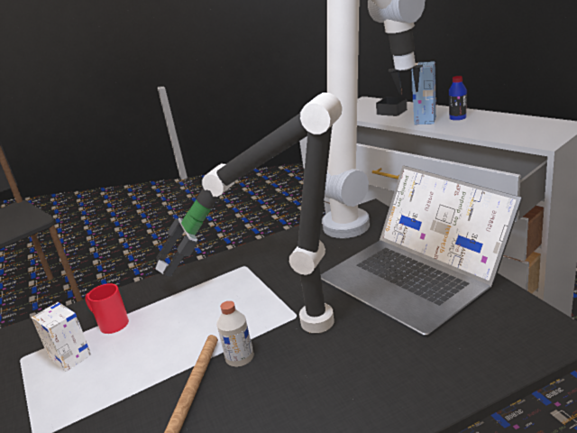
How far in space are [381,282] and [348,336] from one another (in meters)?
0.198

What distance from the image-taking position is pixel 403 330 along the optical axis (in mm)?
1193

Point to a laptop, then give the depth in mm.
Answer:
[430, 252], 1397 mm

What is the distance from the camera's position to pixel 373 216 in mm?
1672

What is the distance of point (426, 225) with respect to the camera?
4.642 feet

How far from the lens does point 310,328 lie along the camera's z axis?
122.1 centimetres

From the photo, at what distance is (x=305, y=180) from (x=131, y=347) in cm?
58.1

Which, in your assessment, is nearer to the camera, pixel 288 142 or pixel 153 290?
pixel 288 142

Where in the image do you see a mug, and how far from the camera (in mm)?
(107, 308), 1306 mm

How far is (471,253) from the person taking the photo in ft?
4.309

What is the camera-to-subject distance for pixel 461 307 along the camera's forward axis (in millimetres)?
1216

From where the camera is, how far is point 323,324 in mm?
1214

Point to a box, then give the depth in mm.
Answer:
(61, 336), 1206 mm

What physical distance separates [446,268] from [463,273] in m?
0.047

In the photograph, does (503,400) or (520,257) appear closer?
(503,400)

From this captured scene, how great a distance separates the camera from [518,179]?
146.1cm

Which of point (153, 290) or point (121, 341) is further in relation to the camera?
point (153, 290)

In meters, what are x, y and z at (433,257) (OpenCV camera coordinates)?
(0.364, 0.103, 1.390)

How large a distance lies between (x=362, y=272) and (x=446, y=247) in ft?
0.706

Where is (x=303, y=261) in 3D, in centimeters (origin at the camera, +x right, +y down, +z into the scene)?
(3.1, 9.3, 114.7)

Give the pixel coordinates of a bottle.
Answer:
[234,336]
